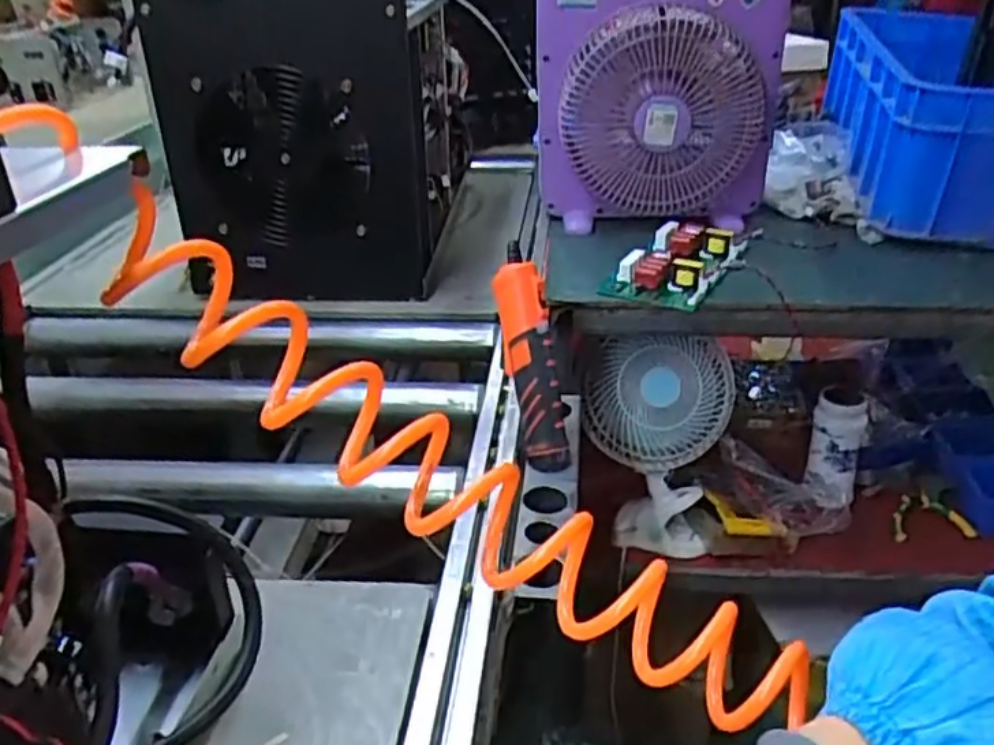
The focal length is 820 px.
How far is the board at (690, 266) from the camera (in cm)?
100.7
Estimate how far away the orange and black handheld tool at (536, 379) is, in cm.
76.5
